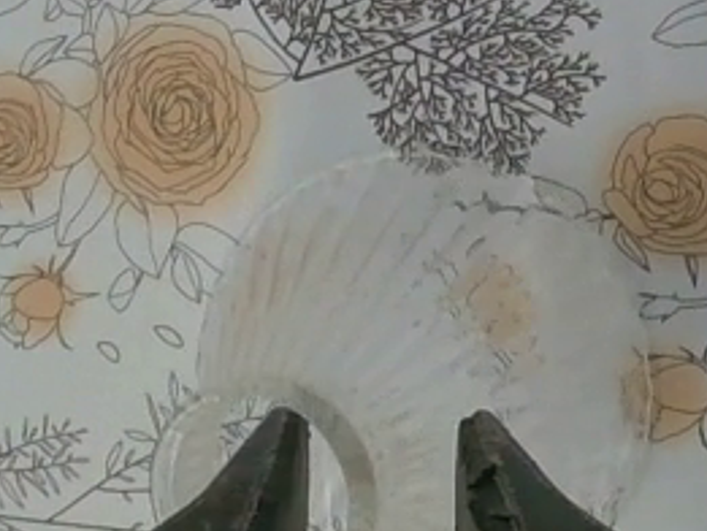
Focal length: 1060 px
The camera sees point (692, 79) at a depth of 19.5 centimetres.
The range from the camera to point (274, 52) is 22.1 centimetres.
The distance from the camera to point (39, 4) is 23.9 centimetres.
